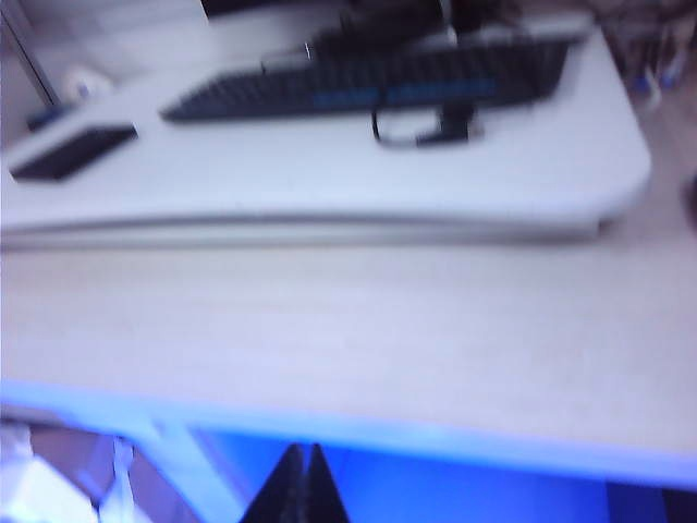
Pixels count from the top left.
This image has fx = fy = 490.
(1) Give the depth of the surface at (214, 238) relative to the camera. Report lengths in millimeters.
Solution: 444 mm, roughly.
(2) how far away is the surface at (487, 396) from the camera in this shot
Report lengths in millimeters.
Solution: Roughly 270 mm.
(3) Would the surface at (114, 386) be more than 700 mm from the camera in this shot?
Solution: nope
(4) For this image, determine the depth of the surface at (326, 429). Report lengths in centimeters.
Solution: Close to 28.5 cm.
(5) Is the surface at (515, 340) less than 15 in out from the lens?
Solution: yep
